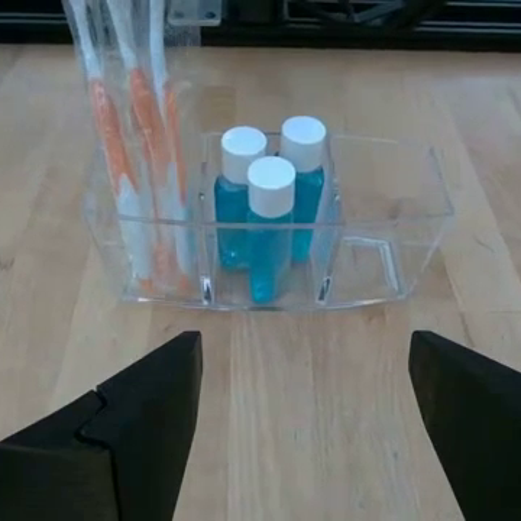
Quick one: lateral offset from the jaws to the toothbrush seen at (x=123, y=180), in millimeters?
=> Left: 85 millimeters
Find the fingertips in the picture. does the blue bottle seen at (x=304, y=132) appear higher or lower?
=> Higher
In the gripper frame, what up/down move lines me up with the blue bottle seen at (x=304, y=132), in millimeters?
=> Up: 38 millimeters
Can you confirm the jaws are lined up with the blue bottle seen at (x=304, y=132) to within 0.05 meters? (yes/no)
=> Yes
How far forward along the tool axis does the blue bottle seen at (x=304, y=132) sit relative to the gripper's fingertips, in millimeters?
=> Roughly 148 millimeters
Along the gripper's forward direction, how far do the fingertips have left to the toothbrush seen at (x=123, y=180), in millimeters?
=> Roughly 155 millimeters
